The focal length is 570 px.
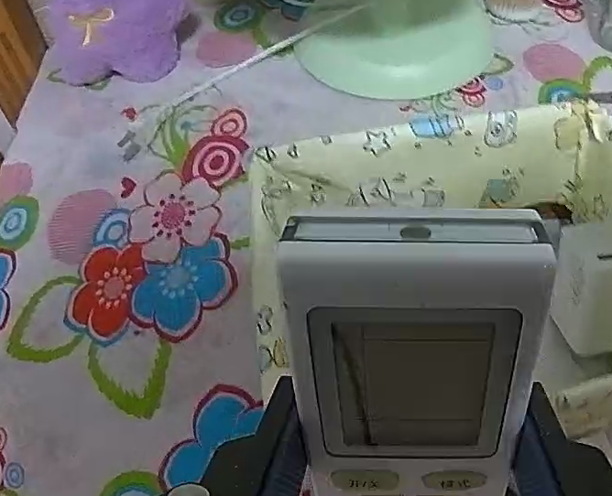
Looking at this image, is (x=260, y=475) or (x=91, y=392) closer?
(x=260, y=475)

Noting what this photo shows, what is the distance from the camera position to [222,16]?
1.707ft

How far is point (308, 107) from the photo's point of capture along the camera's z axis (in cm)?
43.5

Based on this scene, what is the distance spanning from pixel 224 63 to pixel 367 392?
1.420 feet

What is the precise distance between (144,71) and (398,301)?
446 mm

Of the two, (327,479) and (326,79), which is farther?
(326,79)

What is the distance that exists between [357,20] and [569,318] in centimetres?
30.1

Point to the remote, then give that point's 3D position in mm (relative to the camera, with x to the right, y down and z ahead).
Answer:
[411,396], at (18, 26, 95)

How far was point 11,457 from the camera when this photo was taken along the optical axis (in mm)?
309

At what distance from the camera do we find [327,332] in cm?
9.1

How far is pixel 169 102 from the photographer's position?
458 millimetres

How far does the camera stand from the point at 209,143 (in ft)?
1.391

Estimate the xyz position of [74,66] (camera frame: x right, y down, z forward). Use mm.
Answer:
(-215, -161, 463)

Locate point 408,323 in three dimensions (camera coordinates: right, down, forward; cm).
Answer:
(1.6, 1.2, 8.7)

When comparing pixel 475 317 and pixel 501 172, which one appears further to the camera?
pixel 501 172

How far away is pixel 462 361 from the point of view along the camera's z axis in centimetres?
8.9

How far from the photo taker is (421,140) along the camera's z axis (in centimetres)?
27.8

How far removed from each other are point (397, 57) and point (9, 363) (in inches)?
14.56
